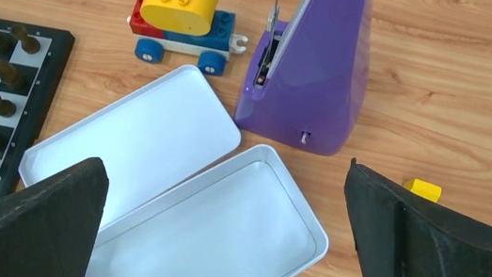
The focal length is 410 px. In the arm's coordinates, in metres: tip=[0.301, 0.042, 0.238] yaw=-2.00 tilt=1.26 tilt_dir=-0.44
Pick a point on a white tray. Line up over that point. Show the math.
White tray: pixel (201, 245)
Going straight down, the gripper lands at: (229, 234)
Gap right in the picture ~ -0.024 m
Gap up in the picture ~ -0.010 m
Picture right, in the arm's axes = (cos(yaw), sin(yaw)) = (cos(-2.00), sin(-2.00)) = (-0.416, -0.909)
Picture up, in the arm's axes = (-sin(yaw), cos(yaw)) = (0.909, -0.416)
Move = gap right * picture right + gap up * picture up = -0.024 * (-0.416, -0.909) + (-0.010) * (0.909, -0.416) = (0.001, 0.026) m
New position = tip + move = (0.301, 0.042) + (0.001, 0.026) = (0.302, 0.068) m
Distance to move = sqrt(0.001**2 + 0.026**2) = 0.026 m
Lined up before moving (within 0.02 m)? 0.026 >= 0.02, so no
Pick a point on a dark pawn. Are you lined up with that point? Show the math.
Dark pawn: pixel (29, 44)
Going straight down, the gripper lands at: (229, 234)
Gap right in the picture ~ -0.195 m
Gap up in the picture ~ 0.174 m
Picture right, in the arm's axes = (cos(yaw), sin(yaw)) = (cos(-2.00), sin(-2.00)) = (-0.416, -0.909)
Picture up, in the arm's axes = (-sin(yaw), cos(yaw)) = (0.909, -0.416)
Move = gap right * picture right + gap up * picture up = -0.195 * (-0.416, -0.909) + 0.174 * (0.909, -0.416) = (0.239, 0.105) m
New position = tip + move = (0.301, 0.042) + (0.239, 0.105) = (0.540, 0.147) m
Distance to move = sqrt(0.239**2 + 0.105**2) = 0.261 m
Lined up (within 0.02 m)? 0.261 >= 0.02, so no
